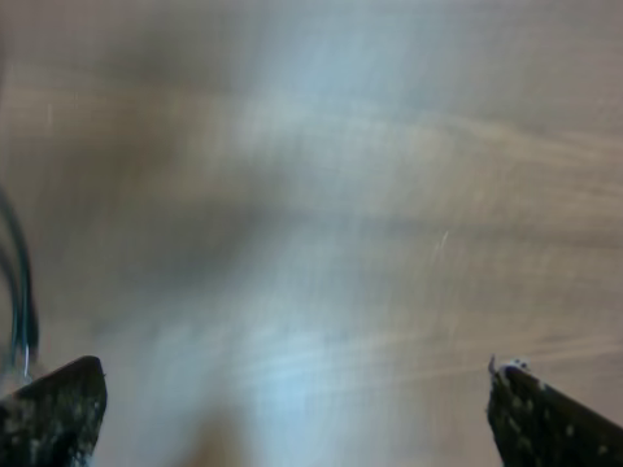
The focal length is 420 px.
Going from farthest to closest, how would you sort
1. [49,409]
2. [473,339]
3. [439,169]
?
[473,339] → [439,169] → [49,409]

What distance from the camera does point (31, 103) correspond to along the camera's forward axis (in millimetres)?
245

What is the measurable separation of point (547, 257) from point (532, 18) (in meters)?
0.173

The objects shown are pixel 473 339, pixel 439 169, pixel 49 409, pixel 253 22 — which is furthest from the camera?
pixel 473 339

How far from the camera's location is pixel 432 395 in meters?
0.353

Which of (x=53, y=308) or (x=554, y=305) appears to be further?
(x=554, y=305)

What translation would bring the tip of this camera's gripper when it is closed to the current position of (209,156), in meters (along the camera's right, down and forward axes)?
(-0.063, -0.083, 0.175)

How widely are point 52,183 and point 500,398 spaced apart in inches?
10.68

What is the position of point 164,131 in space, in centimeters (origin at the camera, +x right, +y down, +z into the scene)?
(-9.2, -6.4, 26.1)

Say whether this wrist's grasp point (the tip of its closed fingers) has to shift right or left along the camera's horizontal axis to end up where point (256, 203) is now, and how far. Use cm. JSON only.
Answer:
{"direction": "left", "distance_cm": 3.4}

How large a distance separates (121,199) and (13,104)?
8.0 centimetres

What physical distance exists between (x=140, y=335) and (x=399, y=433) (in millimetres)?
228

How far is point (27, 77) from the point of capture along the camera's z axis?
24.1 centimetres

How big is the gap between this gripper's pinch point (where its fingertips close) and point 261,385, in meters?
0.247

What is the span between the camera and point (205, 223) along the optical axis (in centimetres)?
28.2

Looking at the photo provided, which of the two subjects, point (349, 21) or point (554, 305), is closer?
point (349, 21)

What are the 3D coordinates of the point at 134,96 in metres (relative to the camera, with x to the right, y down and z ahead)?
(-0.108, -0.083, 0.253)

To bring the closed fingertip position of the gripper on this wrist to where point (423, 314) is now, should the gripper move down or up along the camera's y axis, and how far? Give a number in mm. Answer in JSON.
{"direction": "down", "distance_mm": 29}

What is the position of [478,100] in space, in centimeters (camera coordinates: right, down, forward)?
(11.3, -9.0, 28.7)

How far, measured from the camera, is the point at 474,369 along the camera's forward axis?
35.2cm

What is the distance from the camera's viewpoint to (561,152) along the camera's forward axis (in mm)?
308

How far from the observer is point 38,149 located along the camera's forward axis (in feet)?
0.828

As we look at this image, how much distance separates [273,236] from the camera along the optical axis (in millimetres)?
292

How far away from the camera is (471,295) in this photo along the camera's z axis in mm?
331

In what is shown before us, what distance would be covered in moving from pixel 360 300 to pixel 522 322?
14.1cm

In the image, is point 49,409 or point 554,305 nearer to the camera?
point 49,409

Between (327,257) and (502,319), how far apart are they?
0.518 ft
